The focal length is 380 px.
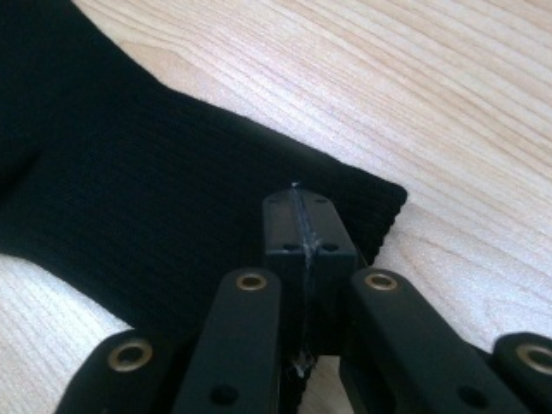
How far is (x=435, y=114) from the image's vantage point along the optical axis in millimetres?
132

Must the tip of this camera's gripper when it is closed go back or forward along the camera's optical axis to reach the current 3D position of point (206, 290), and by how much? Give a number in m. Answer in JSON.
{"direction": "back", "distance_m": 0.023}

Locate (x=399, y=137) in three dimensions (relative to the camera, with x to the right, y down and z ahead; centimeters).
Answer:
(4.2, -2.4, 12.9)

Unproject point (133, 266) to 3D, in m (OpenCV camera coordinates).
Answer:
(-0.035, 0.015, 0.090)

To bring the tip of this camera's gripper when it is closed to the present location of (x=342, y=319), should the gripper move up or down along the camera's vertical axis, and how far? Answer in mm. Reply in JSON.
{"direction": "down", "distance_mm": 18}

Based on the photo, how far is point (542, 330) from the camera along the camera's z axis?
105mm

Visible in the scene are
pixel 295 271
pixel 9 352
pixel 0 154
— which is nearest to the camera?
pixel 295 271

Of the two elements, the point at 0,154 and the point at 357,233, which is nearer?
the point at 357,233

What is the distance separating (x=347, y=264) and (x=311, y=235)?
0.41 inches

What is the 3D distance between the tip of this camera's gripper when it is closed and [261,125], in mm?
41

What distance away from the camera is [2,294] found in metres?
0.111

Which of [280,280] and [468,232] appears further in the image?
[468,232]

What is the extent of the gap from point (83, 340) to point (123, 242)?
0.032 metres

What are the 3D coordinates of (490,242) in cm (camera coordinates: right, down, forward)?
(6.4, 1.1, 11.5)

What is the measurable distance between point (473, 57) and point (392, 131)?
0.046 m

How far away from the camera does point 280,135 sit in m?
0.125

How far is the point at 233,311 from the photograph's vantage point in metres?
0.065

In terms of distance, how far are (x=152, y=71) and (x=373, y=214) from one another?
0.102 metres

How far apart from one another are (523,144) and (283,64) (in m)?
0.087

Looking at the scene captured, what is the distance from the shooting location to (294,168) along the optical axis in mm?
105

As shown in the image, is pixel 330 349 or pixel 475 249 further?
pixel 475 249

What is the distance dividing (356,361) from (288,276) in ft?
0.070

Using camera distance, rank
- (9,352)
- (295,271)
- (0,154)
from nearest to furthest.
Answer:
1. (295,271)
2. (9,352)
3. (0,154)

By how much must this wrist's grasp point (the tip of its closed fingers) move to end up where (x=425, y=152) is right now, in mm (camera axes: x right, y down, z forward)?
(46, -24, 14)

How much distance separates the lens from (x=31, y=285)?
11.2cm

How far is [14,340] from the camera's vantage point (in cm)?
10.6

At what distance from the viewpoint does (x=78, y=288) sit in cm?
11.0
